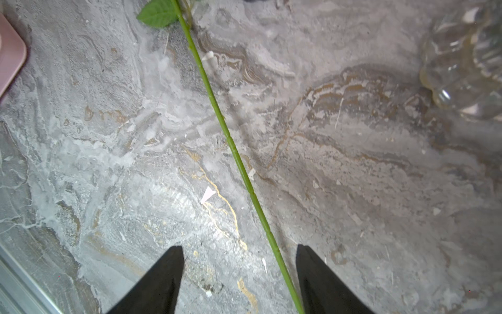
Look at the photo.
**The green stem near (243, 171): how do the jaws need to move on all three axes to get there?**
right by 0.0 inches, then up by 0.0 inches, then forward by 3.1 inches

